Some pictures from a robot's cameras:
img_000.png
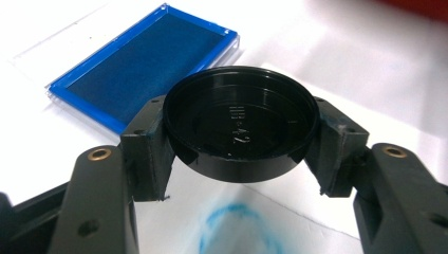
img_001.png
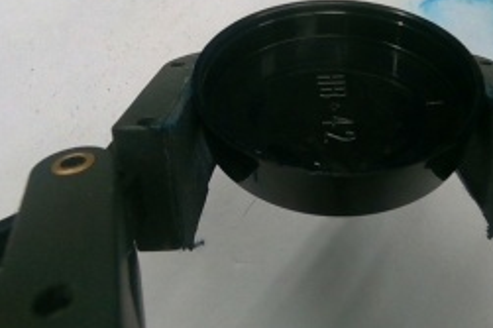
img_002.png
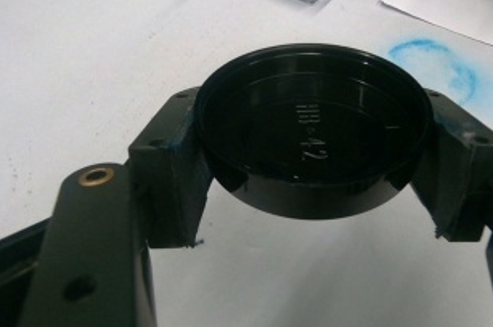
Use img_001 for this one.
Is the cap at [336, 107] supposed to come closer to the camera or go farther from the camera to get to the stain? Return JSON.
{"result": "farther"}
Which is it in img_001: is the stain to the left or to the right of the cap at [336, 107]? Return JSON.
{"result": "right"}
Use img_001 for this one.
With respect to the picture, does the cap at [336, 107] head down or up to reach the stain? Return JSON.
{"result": "up"}
